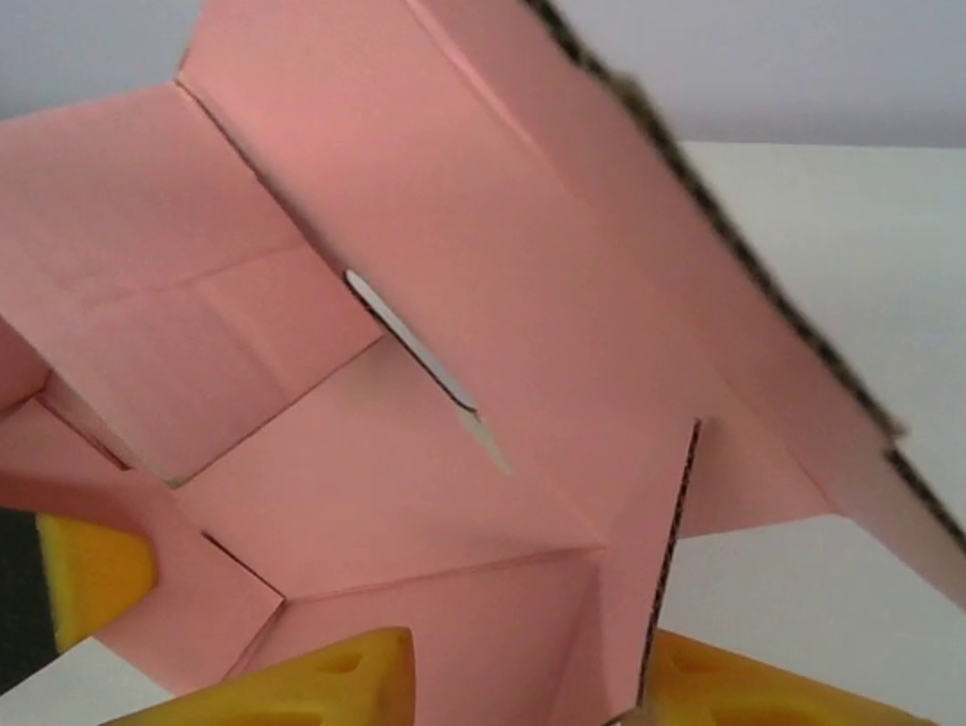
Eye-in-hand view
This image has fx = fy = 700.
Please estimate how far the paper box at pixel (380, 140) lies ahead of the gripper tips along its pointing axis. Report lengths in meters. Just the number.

0.029

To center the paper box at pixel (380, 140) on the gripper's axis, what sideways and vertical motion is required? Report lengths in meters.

left: 0.019, then up: 0.062

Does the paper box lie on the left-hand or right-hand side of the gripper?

left

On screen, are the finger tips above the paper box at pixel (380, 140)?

no

